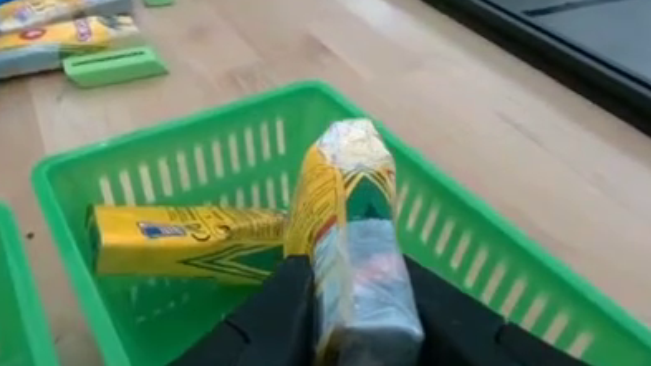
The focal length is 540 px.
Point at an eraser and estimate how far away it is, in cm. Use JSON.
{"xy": [108, 67], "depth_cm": 31.4}
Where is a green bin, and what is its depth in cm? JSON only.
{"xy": [221, 156], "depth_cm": 20.0}
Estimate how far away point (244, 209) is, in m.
0.191
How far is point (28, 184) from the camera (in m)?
0.248
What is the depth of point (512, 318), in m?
0.156
